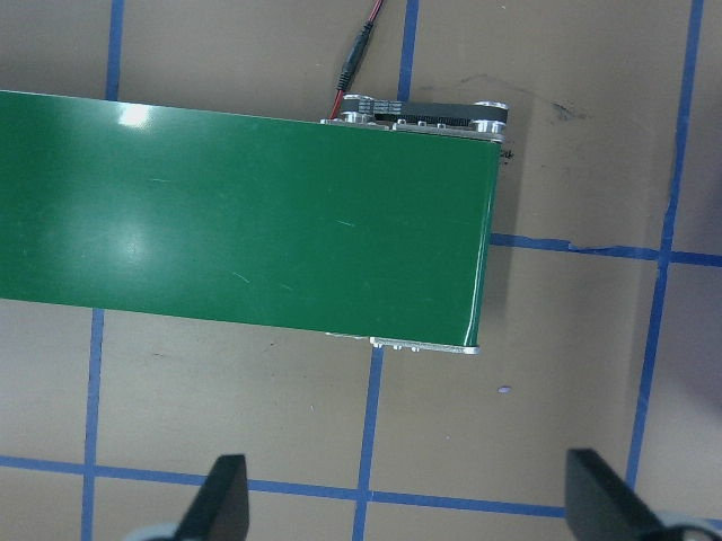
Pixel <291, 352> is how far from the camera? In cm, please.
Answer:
45.2 cm.
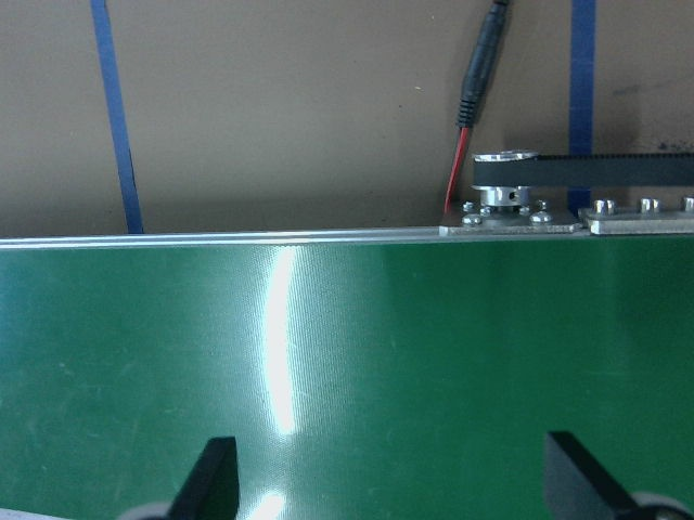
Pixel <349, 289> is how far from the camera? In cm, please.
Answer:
19.7 cm.
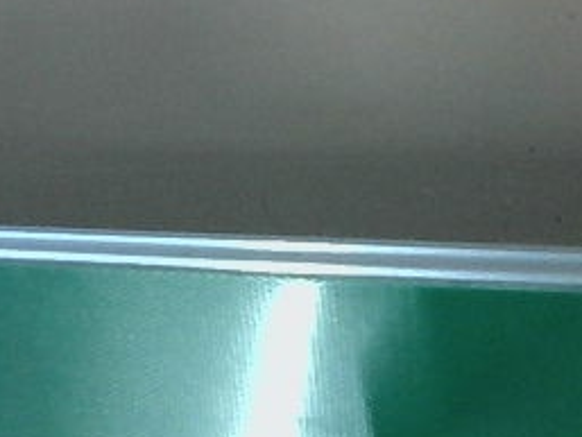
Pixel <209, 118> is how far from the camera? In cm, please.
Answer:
24.2 cm.
